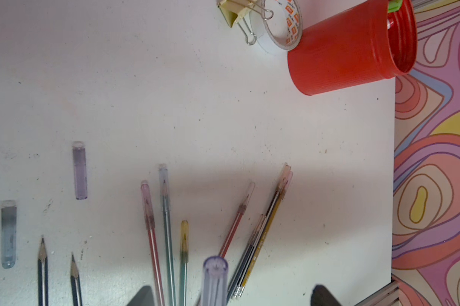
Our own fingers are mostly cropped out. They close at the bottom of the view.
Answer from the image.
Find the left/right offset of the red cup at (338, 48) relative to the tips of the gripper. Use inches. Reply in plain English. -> Centering the tool tip on the red cup at (338, 48) calls for a sideways translation of 5.9 inches right.
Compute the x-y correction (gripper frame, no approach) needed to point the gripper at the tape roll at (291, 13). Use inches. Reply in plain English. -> To center the tape roll at (291, 13) on the tool axis, the gripper moves 3.8 inches right and 3.9 inches up.
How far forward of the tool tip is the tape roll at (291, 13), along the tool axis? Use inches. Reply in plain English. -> In the gripper's forward direction, the gap from the tips to the tape roll at (291, 13) measures 15.9 inches.
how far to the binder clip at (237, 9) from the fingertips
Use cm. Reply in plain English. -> Measured at the fingertips, my distance to the binder clip at (237, 9) is 33.3 centimeters.
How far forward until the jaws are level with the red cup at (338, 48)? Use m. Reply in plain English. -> The gripper's remaining advance to be level with the red cup at (338, 48) is 0.321 meters.
